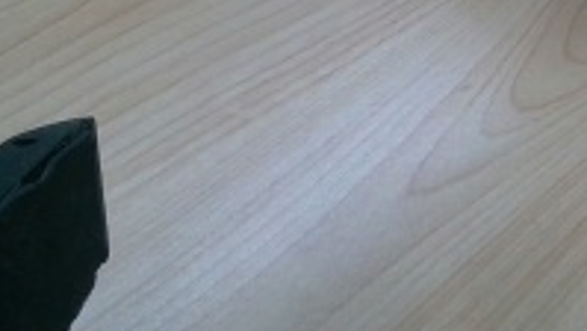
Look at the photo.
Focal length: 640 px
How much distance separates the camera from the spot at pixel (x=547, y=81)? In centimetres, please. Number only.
19.6
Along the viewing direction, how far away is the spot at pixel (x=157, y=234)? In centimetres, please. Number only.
16.7
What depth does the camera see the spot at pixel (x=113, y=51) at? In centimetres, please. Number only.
20.3
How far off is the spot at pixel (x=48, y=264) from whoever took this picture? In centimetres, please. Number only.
8.0
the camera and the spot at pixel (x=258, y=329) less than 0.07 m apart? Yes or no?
No.
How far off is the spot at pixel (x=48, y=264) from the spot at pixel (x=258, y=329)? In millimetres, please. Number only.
81
